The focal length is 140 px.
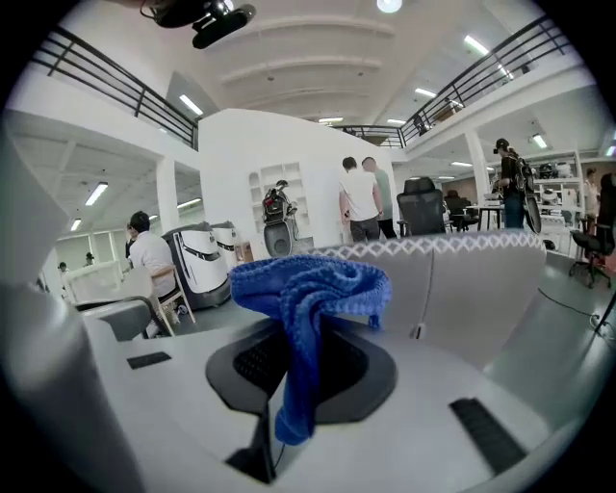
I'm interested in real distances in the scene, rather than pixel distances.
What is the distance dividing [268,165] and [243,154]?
1.721 feet

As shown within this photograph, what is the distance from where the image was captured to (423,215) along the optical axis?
1276mm

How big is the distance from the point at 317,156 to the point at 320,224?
1.23 metres

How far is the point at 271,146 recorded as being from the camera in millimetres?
2250

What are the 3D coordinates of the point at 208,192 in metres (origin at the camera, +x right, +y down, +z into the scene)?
(-1.907, -1.000, 2.357)

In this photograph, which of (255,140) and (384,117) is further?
(384,117)

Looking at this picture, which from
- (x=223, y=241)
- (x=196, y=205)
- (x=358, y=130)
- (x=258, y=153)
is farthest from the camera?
(x=196, y=205)

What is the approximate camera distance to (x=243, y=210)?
2.36 meters

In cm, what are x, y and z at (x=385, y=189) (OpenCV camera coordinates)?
(109.4, -79.3, 186.6)

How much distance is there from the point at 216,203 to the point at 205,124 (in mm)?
1848

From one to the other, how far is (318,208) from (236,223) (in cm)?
146.5

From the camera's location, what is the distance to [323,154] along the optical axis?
234.4cm

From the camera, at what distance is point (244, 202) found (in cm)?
234.6

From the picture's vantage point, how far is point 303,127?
224.2 cm

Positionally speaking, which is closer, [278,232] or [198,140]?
[278,232]

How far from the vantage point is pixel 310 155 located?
2.32m

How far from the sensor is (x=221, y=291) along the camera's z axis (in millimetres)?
1605

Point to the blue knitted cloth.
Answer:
(305,294)
